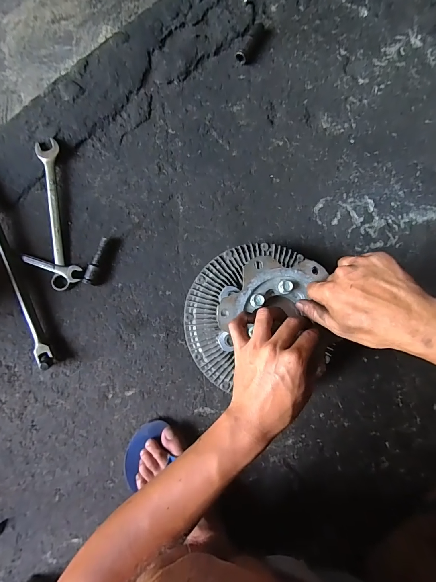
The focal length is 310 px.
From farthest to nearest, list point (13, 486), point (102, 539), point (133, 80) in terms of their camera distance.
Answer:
point (133, 80), point (13, 486), point (102, 539)

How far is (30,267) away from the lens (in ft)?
1.603

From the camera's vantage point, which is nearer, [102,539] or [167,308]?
[102,539]

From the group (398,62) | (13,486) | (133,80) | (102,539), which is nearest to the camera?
(102,539)

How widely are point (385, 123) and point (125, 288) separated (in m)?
0.574

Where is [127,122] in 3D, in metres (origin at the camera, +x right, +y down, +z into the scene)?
(-0.159, -0.294, 0.536)

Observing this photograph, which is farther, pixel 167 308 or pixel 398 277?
pixel 167 308

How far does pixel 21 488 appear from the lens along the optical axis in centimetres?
46.5

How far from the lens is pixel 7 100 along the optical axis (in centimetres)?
65.0

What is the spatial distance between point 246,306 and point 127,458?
309 millimetres

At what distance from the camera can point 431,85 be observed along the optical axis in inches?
23.27

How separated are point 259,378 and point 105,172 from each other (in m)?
0.434

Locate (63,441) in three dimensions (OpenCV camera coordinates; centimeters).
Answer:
(-24.1, 23.5, 47.8)

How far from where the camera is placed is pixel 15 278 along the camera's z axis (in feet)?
1.566

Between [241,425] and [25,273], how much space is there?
0.408m

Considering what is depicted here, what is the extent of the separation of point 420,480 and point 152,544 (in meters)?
0.475

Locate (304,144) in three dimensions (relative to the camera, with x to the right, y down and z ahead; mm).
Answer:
(159, -271, 566)

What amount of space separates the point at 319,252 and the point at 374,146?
235mm

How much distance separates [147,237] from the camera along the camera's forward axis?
52.0 cm

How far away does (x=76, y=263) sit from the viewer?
19.80 inches

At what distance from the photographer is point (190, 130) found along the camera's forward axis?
54.8 cm

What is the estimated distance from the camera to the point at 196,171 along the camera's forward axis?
541mm

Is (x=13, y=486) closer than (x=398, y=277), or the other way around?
(x=398, y=277)
